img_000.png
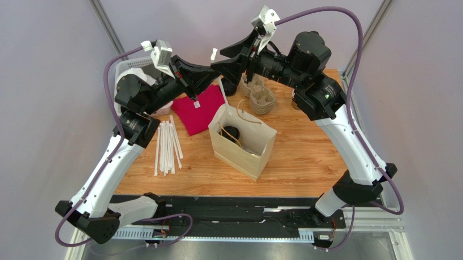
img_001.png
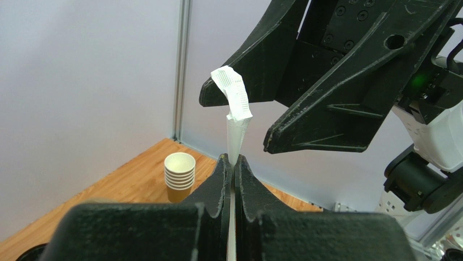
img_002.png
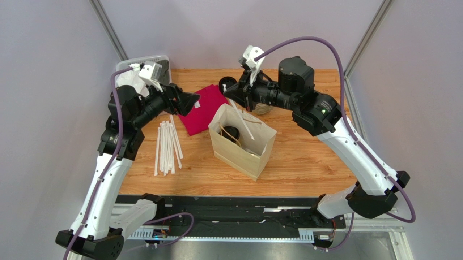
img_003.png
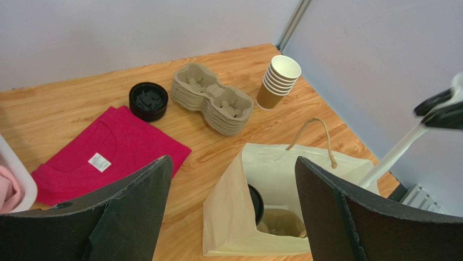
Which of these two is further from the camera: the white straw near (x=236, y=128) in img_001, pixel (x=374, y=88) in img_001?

pixel (x=374, y=88) in img_001

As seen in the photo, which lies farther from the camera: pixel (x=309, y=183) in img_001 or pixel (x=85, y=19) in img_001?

pixel (x=309, y=183) in img_001

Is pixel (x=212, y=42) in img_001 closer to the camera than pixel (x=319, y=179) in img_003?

No.

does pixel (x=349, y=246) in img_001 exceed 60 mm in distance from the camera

No.

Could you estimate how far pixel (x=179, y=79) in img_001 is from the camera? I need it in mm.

962

